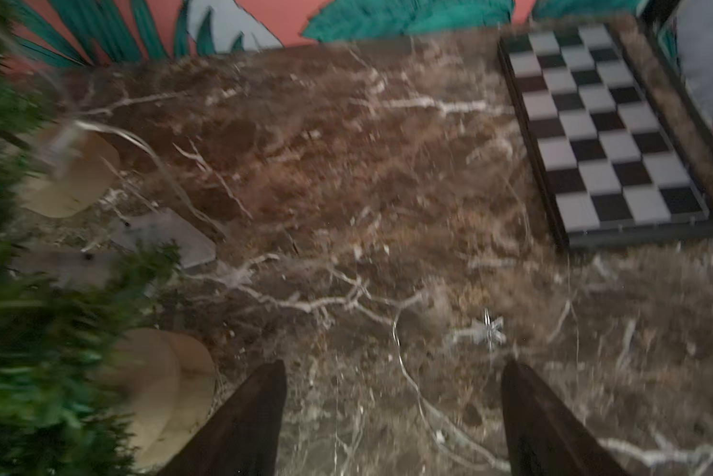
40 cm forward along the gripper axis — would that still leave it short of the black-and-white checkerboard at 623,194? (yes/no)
No.
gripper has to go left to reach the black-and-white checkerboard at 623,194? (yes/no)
No.
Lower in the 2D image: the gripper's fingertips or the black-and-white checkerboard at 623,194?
The gripper's fingertips.
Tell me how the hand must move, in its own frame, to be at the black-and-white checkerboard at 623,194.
Right by 22.2 cm / down by 5.0 cm / forward by 21.7 cm.
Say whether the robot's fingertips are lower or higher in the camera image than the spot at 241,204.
Lower.
